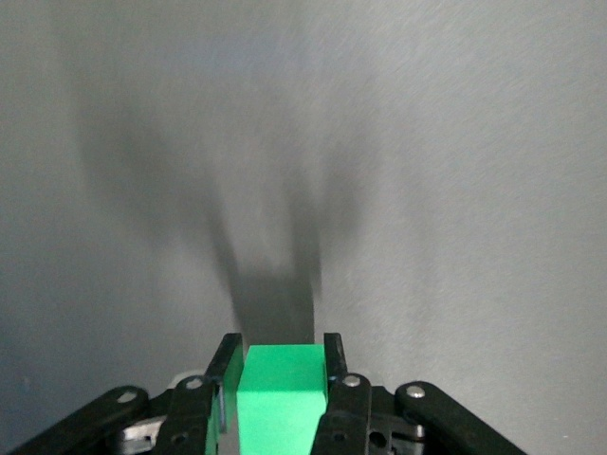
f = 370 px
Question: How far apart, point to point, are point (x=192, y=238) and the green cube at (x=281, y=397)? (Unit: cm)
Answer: 9.1 centimetres

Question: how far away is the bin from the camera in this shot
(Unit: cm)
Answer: Not visible

